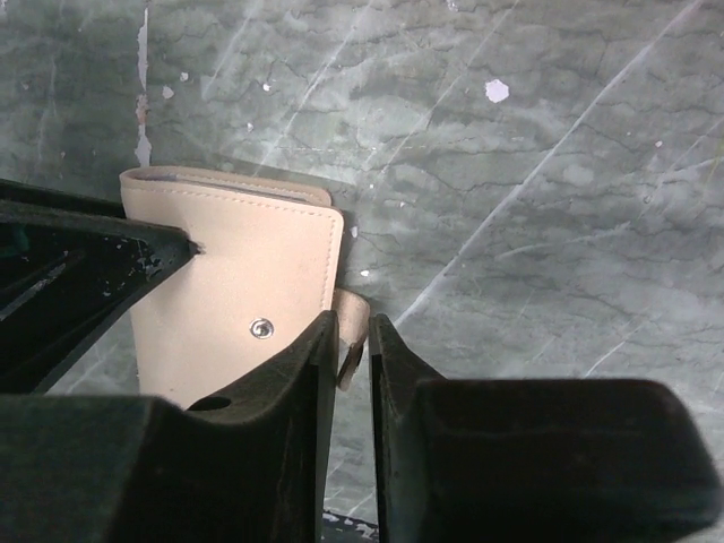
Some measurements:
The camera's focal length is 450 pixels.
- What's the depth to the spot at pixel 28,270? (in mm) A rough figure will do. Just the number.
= 116
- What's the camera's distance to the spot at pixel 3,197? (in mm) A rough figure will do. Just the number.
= 130
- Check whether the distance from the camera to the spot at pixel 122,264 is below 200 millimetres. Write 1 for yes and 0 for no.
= 1
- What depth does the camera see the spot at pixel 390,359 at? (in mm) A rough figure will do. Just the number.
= 101
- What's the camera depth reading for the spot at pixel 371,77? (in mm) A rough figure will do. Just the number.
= 144
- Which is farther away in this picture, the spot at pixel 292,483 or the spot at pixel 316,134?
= spot at pixel 316,134
